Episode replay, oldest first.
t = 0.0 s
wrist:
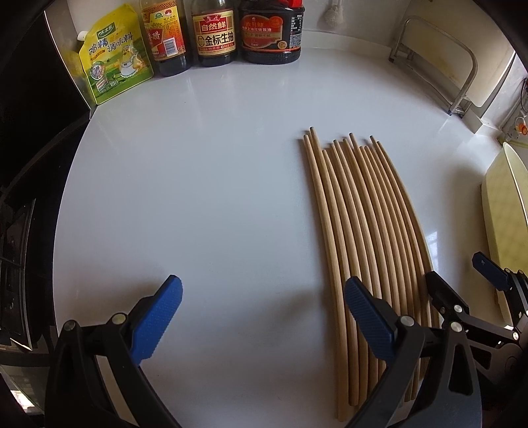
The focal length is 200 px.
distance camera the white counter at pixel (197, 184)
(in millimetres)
156 millimetres.
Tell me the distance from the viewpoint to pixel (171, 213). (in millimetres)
146 millimetres.
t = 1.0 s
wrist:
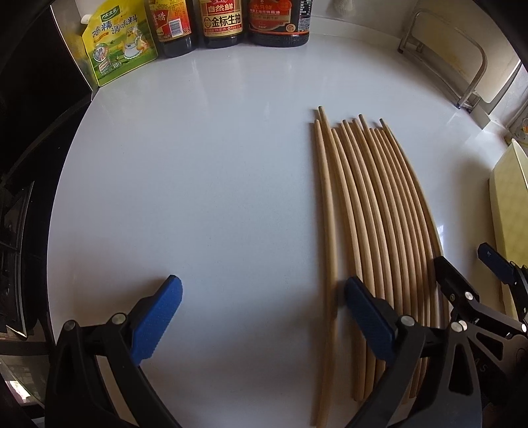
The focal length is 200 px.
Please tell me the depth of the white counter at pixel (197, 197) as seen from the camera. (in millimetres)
133 millimetres.
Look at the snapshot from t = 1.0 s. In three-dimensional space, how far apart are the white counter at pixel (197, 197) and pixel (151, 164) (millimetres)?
57 millimetres.
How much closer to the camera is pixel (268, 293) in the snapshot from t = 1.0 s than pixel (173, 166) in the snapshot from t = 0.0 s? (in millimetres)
51 millimetres.
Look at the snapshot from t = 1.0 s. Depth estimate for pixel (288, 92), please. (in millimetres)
174 millimetres.
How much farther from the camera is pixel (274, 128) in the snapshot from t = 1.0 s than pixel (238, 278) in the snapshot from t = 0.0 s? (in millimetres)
27 millimetres.
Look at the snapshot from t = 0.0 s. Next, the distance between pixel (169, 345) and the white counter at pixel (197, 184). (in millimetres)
125 millimetres.
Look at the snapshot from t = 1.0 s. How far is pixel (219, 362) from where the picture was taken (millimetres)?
97 millimetres.
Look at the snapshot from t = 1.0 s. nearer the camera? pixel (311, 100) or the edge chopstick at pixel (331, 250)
The edge chopstick at pixel (331, 250).
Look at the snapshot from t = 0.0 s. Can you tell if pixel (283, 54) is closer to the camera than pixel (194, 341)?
No.
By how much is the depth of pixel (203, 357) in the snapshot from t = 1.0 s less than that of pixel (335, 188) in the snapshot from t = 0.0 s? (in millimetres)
53 millimetres.
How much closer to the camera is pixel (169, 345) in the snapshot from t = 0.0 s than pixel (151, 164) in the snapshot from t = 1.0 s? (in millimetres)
35 millimetres.
